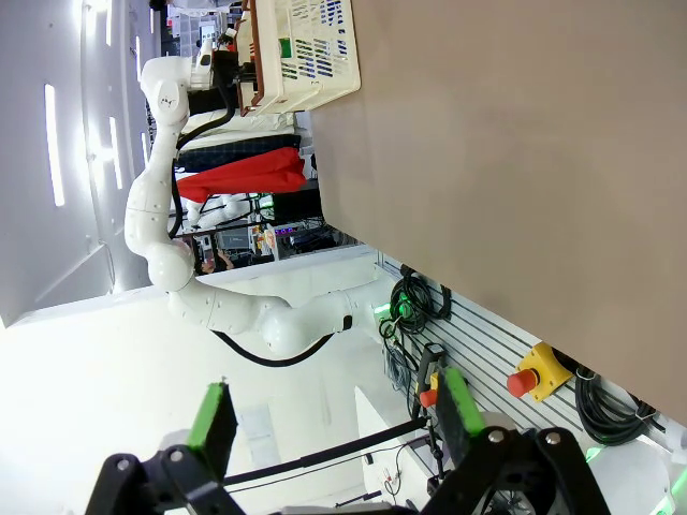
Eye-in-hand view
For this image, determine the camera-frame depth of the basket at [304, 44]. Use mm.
approximately 657 millimeters
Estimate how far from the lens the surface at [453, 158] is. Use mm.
approximately 505 millimeters
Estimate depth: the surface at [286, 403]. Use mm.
approximately 2130 millimeters
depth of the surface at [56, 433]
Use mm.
approximately 1708 millimeters
